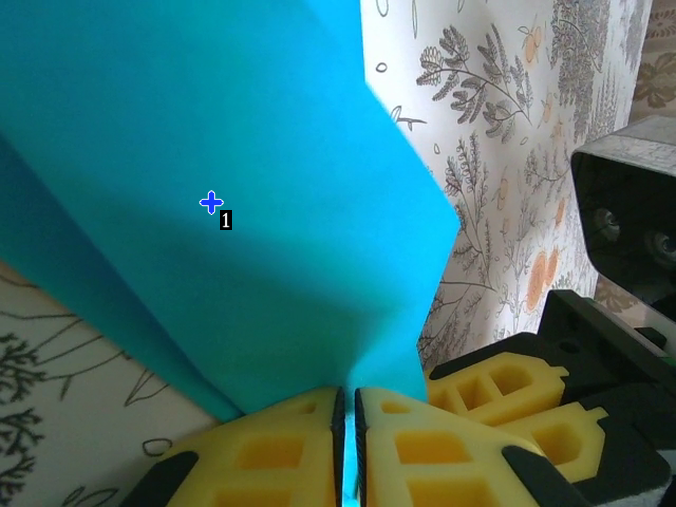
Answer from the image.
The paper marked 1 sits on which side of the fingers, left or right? left
